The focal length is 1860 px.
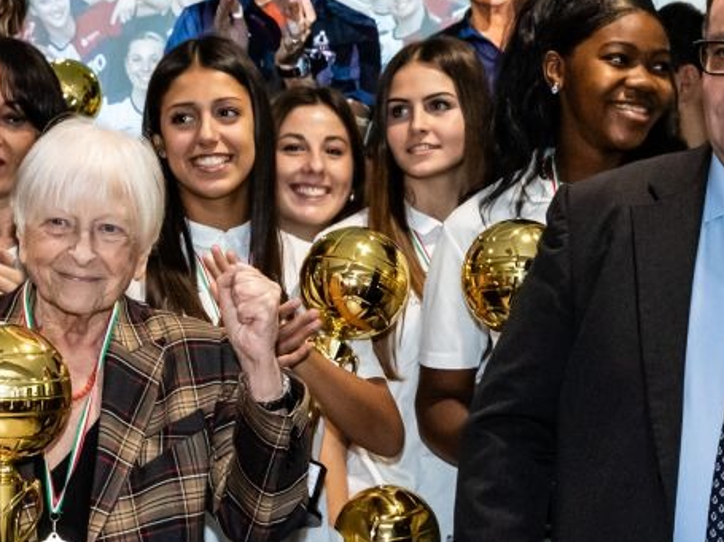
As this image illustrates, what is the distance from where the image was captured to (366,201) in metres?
4.23

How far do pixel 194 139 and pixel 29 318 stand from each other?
1.05m

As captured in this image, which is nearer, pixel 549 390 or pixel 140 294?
pixel 549 390

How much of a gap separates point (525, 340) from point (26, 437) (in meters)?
0.75

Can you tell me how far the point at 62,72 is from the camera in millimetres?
4911

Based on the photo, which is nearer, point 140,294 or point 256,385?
point 256,385

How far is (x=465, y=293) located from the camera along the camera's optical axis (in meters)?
3.59

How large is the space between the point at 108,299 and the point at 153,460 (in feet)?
0.84

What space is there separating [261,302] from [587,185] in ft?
1.79

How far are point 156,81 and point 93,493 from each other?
1487 mm

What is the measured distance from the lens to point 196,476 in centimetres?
275

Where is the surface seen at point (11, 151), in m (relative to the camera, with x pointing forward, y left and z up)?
(3.73, 0.71, 0.24)

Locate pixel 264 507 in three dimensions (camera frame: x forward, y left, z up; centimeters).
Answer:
(265, 14, -34)

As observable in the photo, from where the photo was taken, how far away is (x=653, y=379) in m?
2.65

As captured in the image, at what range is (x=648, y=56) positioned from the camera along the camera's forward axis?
154 inches

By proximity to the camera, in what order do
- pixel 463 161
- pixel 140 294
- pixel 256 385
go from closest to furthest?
pixel 256 385, pixel 140 294, pixel 463 161

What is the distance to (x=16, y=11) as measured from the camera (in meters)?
5.13

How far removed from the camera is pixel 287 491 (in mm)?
2667

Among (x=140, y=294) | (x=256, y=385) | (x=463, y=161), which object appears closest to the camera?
(x=256, y=385)

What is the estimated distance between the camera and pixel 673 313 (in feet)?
8.78

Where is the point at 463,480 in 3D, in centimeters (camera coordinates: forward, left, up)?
(280, -15, -31)

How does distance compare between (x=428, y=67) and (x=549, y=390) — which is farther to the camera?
(x=428, y=67)

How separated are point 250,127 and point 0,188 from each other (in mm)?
536
